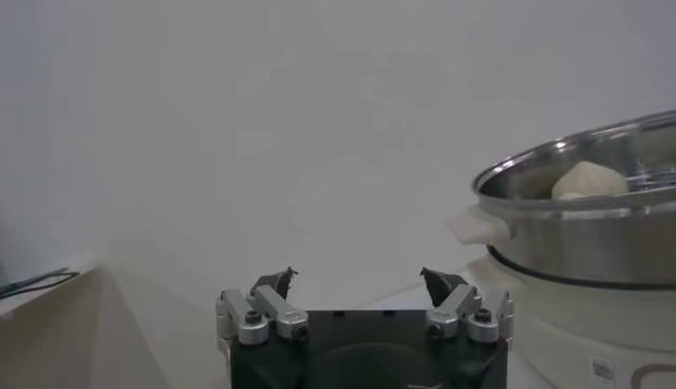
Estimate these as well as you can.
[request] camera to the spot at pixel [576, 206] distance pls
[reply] 25.8 cm
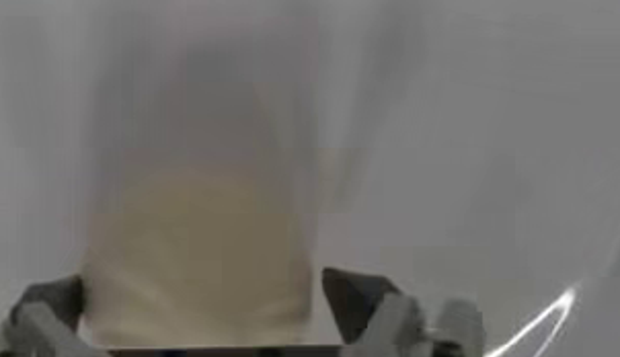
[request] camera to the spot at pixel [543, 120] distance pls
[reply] 27.0 cm
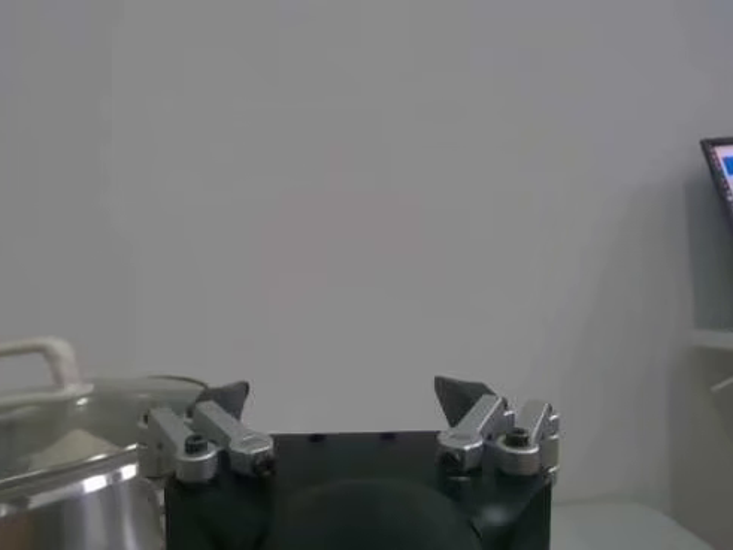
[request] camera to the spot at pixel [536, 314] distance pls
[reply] 66.0 cm
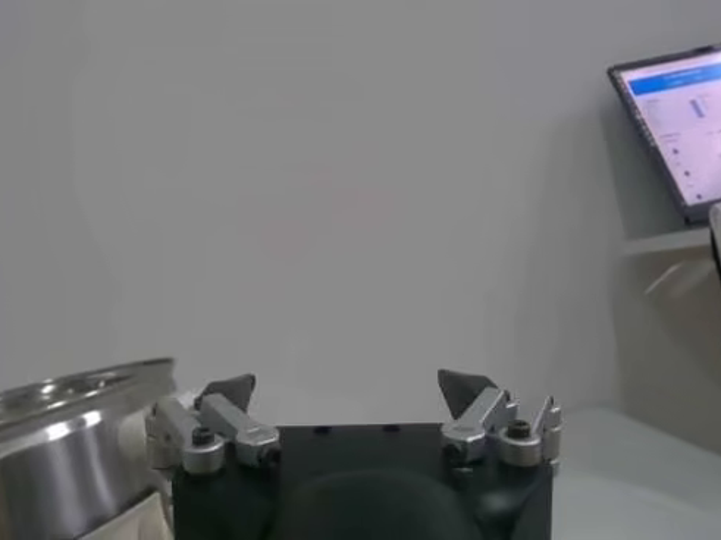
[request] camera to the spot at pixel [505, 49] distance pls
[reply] 69.2 cm
